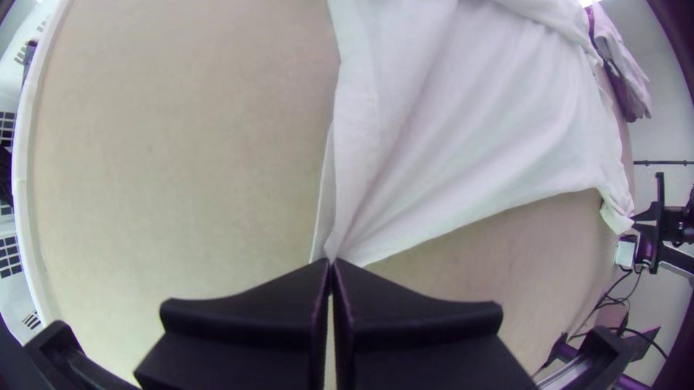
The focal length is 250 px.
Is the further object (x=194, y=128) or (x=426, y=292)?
(x=426, y=292)

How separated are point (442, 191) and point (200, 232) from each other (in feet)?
0.51

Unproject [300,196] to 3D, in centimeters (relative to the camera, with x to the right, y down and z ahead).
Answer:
(-1.7, -0.2, 14.3)

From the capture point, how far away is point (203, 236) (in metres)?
0.14

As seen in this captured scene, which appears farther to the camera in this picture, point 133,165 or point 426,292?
point 426,292

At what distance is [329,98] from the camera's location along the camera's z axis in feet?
0.47

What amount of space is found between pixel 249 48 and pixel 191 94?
4.7cm

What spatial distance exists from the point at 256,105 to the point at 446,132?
124mm

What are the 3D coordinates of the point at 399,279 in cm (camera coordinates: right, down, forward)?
(4.6, 5.3, 15.6)

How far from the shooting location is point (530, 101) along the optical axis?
16.3 centimetres

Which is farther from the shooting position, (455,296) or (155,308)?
(455,296)

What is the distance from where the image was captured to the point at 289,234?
143 millimetres

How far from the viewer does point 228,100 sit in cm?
13.4

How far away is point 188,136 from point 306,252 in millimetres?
101

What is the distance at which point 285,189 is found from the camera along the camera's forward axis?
0.465 feet

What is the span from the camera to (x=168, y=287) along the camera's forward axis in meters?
0.13

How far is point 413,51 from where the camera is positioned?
0.15 metres

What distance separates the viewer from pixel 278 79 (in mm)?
138

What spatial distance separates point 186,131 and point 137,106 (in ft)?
0.16

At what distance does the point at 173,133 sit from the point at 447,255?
201 mm

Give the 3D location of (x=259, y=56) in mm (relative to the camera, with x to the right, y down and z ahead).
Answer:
(-44, -91, 135)
